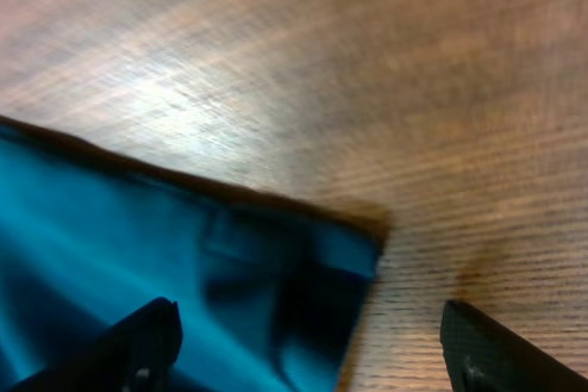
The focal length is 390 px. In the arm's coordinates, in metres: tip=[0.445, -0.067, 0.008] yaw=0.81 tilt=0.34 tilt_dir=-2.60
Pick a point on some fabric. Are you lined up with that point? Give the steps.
Fabric: pixel (69, 238)
Going straight down, the gripper lands at: (329, 279)
Error right in the picture ≈ -0.101 m
Error up in the picture ≈ -0.007 m (measured in the arm's xy plane; from this camera angle, the point appears above the landing spot)
Picture right, in the arm's axes = (cos(yaw), sin(yaw)) = (cos(0.81), sin(0.81)) = (0.689, 0.724)
Picture up, in the arm's axes = (-sin(yaw), cos(yaw)) = (-0.724, 0.689)
Move = error right × picture right + error up × picture up = -0.101 × (0.689, 0.724) + (-0.007) × (-0.724, 0.689) = (-0.065, -0.078) m
New position = tip + move = (0.445, -0.067) + (-0.065, -0.078) = (0.380, -0.145) m
Distance to move = √((-0.065)² + (-0.078)²) = 0.102 m
Lined up (within 0.02 m)? 0.102 ≥ 0.02, so no
